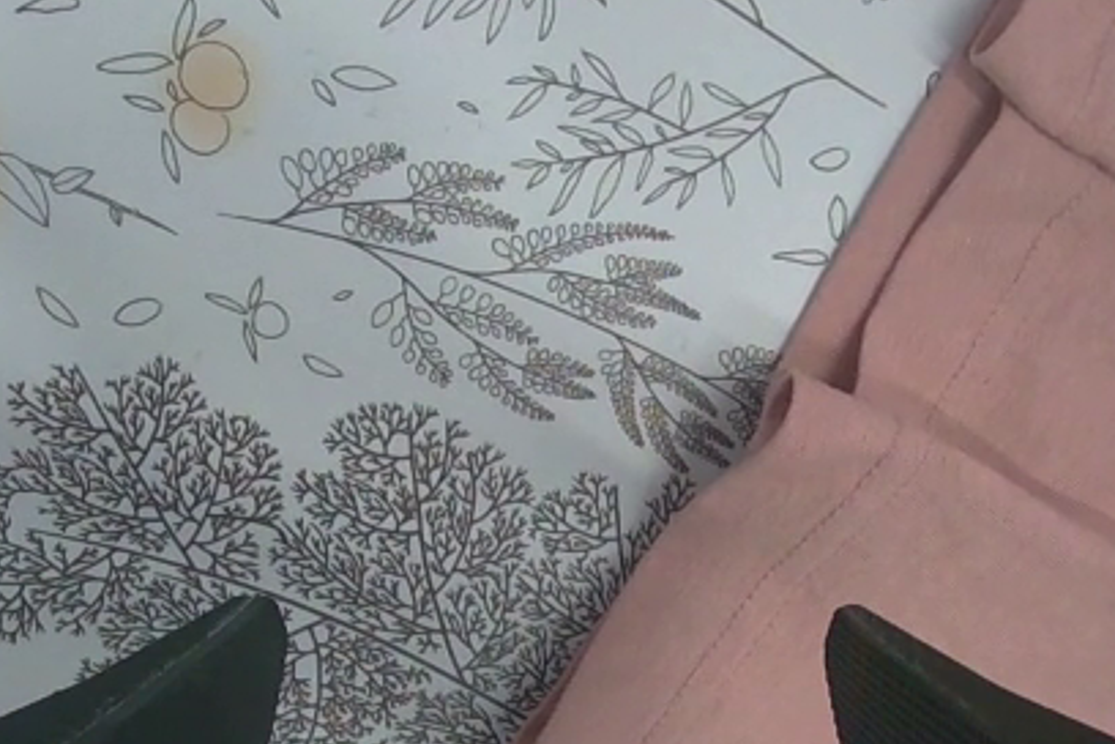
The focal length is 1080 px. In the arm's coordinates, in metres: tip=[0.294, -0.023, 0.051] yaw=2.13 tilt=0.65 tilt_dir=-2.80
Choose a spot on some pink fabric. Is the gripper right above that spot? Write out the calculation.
Pink fabric: at (1108, 422)
Going straight down, the gripper lands at: (513, 552)
Gap right in the picture ≈ 0.107 m
Gap up in the picture ≈ 0.022 m
Picture right, in the arm's axes = (cos(yaw), sin(yaw)) = (cos(2.13), sin(2.13)) = (-0.531, 0.848)
Picture up, in the arm's axes = (-sin(yaw), cos(yaw)) = (-0.848, -0.531)
Move = gap right · picture right + gap up · picture up = 0.107 · (-0.531, 0.848) + 0.022 · (-0.848, -0.531) = (-0.075, 0.079) m
Target = tip + move = (0.294, -0.023) + (-0.075, 0.079) = (0.219, 0.056) m
Distance to move = √((-0.075)² + 0.079²) = 0.109 m
Lined up (within 0.02 m)? 0.109 ≥ 0.02, so no
